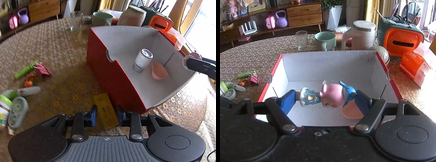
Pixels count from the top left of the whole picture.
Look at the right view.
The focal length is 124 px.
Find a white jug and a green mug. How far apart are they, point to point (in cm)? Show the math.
White jug: at (360, 36), depth ≈ 41.2 cm
Green mug: at (326, 40), depth ≈ 44.7 cm
Difference in the image plane ≈ 11.9 cm
Depth difference = 44.7 − 41.2 = 3.5 cm
Distance = √(difference in the image plane² + depth difference²) = √(11.9² + 3.5²) = 12.4 cm
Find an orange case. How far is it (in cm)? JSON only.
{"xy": [401, 42], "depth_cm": 40.7}
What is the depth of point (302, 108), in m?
0.30
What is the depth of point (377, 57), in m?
0.32
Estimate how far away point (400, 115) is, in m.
0.06
